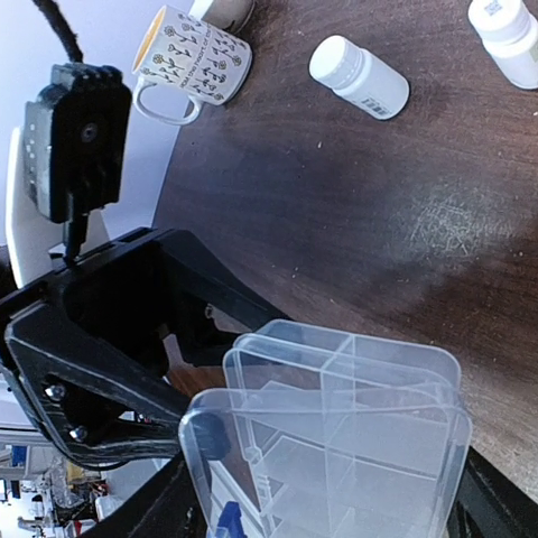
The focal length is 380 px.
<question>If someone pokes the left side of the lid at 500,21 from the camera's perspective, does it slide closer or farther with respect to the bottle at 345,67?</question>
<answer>farther</answer>
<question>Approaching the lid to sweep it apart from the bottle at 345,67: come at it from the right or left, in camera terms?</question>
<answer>left</answer>
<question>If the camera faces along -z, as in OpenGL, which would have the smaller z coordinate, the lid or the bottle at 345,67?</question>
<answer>the bottle</answer>
